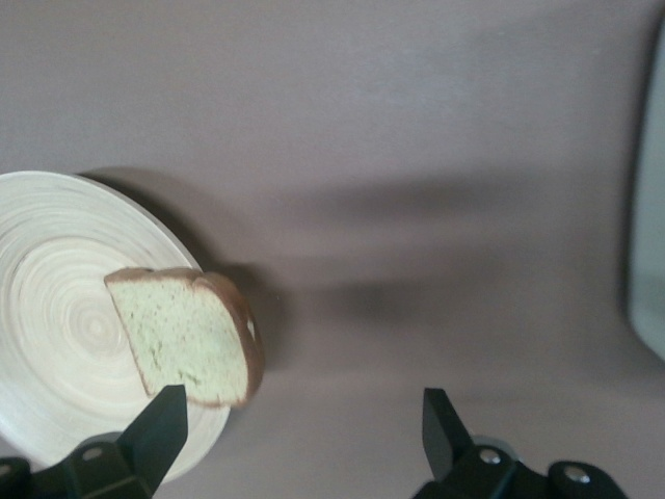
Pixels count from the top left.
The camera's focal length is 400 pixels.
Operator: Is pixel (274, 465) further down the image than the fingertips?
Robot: Yes.
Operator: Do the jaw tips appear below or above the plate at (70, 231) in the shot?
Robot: Below.
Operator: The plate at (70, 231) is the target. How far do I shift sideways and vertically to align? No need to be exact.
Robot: Left: 22 cm; up: 6 cm.
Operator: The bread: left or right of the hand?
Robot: Left.
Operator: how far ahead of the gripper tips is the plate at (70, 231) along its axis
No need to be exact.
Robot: About 19 cm.
